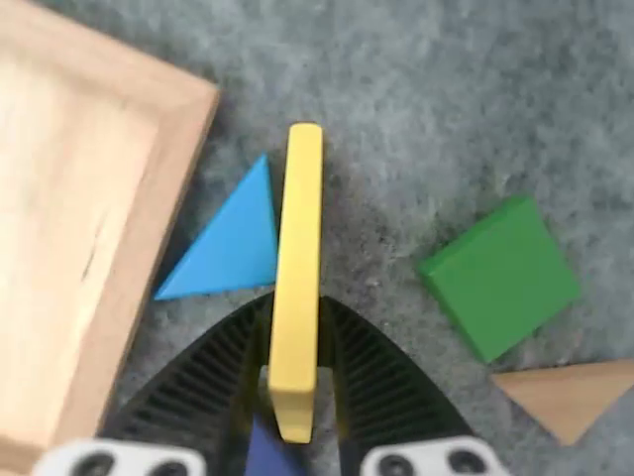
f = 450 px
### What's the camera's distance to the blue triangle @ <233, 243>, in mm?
121 mm

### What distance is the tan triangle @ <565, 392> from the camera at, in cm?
14.6 cm

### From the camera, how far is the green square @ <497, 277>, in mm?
132 mm

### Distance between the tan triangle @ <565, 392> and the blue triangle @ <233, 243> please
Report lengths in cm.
11.7 cm

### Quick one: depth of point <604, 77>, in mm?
133 mm

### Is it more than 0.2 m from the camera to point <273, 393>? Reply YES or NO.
NO

